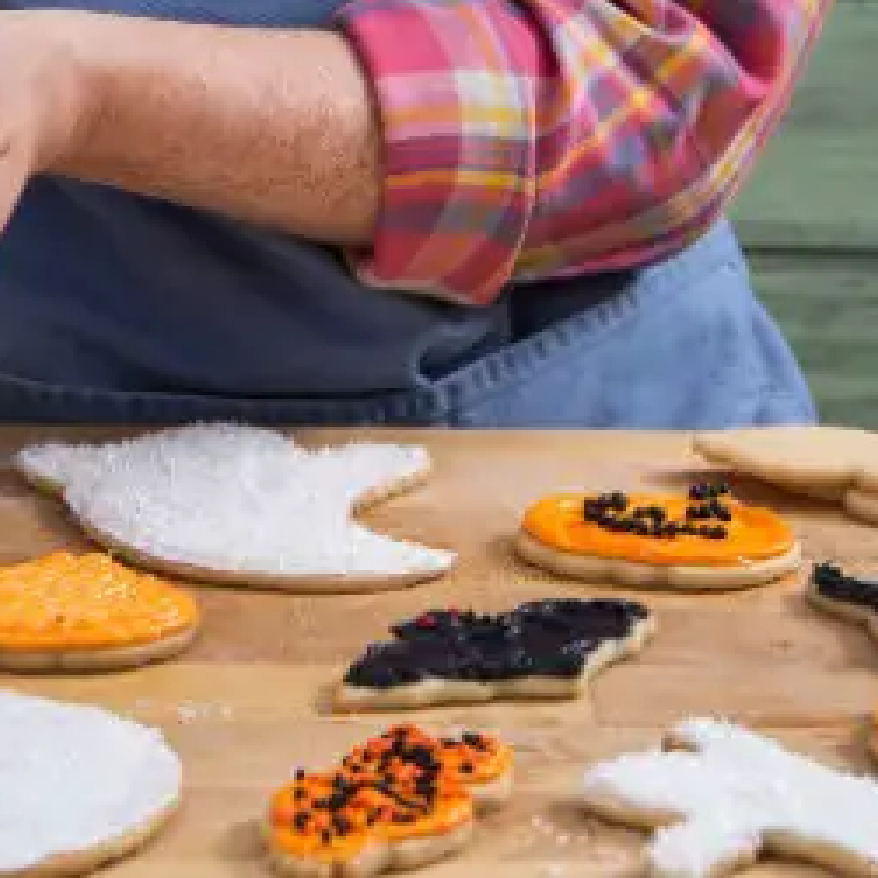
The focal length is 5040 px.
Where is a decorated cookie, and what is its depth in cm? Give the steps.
Position in the image: (243, 505)
Opposite edges: (22, 473), (456, 557)
Span in the image = sqrt((456 - 22)^2 + (557 - 473)^2) = 442 px
Actual span: about 12.4 cm
Distance = focal length * actual span / span in the image = 5040 * 12.4 / 442 = 141.4 cm
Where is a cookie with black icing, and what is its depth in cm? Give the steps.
Position in the image: (494, 652)
Opposite edges: (334, 690), (648, 624)
Span in the image = sqrt((648 - 334)^2 + (690 - 624)^2) = 321 px
Actual span: about 8.3 cm
Distance = focal length * actual span / span in the image = 5040 * 8.3 / 321 = 130.3 cm
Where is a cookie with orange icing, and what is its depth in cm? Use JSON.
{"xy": [47, 617], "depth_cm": 132.6}
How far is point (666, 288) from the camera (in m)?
1.604
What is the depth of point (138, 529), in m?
1.397
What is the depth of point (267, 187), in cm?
148.9
